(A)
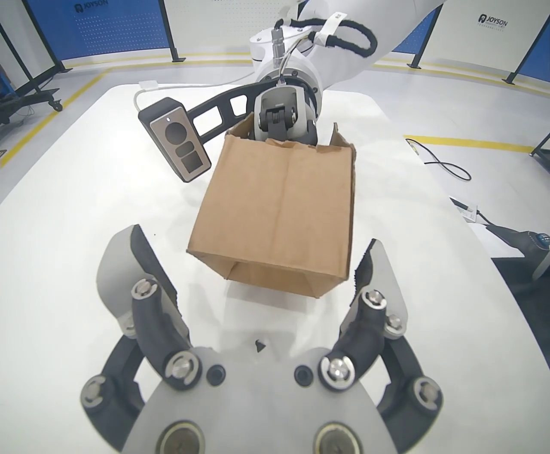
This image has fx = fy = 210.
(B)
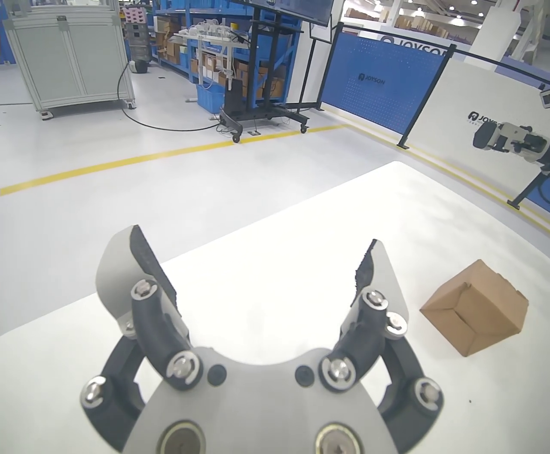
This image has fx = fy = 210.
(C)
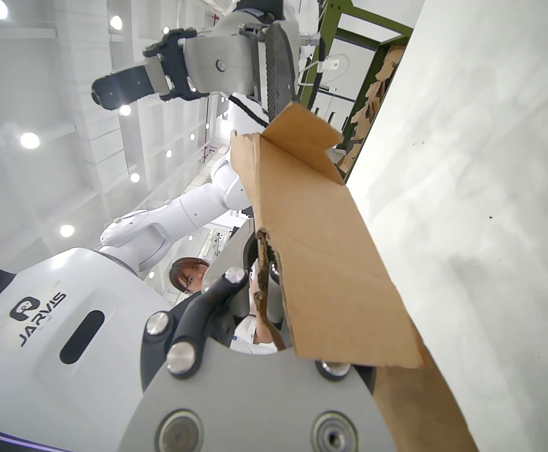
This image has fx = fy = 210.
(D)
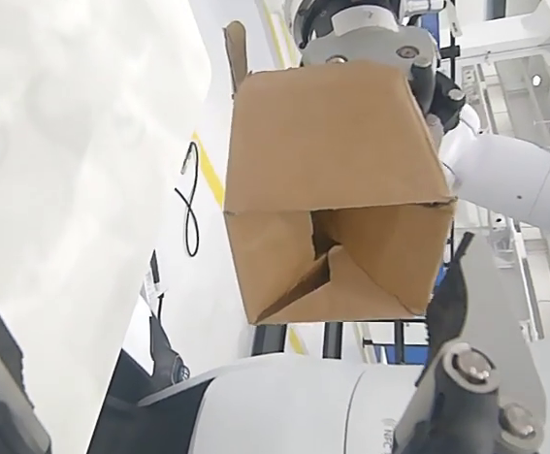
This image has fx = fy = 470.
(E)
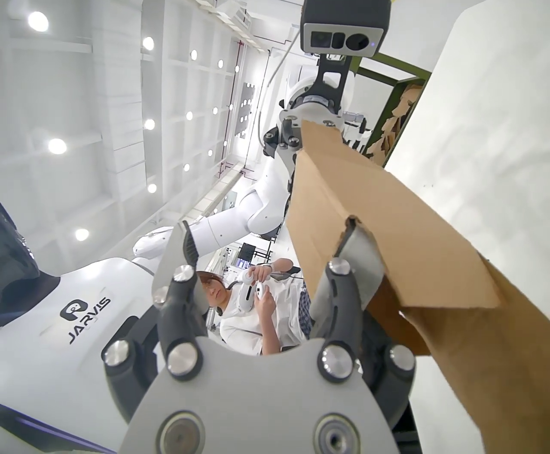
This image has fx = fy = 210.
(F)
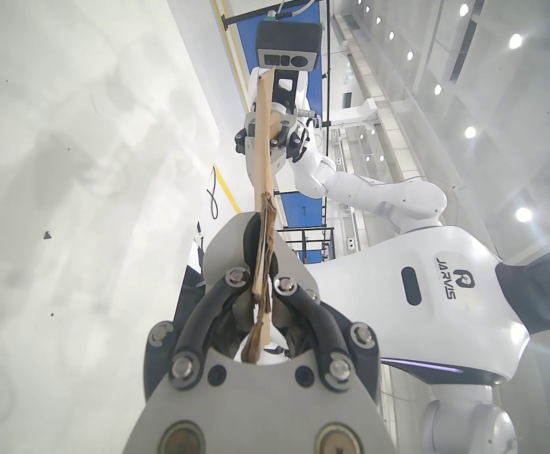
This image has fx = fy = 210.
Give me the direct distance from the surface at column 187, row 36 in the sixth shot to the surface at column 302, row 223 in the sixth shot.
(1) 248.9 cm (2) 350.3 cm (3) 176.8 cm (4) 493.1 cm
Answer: 2
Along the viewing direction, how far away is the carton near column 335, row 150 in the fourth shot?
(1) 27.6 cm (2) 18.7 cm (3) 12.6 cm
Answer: 2
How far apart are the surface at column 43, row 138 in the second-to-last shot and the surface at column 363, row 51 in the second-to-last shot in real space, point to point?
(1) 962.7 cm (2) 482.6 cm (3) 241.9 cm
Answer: 2
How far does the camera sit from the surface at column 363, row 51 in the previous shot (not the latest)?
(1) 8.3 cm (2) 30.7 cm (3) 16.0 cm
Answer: 3
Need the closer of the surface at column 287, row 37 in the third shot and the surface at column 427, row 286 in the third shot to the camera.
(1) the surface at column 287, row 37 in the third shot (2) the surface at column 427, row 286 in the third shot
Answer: 1
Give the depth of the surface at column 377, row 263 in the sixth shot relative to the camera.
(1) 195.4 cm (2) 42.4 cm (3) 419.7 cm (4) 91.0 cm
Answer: 2
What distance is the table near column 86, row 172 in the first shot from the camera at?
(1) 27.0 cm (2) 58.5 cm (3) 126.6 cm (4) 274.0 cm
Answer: 1
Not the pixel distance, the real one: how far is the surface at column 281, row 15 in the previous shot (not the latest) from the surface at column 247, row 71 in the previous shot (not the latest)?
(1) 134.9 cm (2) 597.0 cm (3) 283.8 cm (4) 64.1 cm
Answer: 3
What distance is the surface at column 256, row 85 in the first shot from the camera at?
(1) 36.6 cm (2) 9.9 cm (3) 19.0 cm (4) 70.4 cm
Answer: 3
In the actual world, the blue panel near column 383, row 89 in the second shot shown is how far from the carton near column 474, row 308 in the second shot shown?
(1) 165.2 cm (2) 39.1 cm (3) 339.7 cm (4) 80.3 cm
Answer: 3
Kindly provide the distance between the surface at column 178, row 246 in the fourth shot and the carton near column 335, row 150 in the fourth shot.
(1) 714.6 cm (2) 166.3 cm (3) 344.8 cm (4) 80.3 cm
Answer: 2
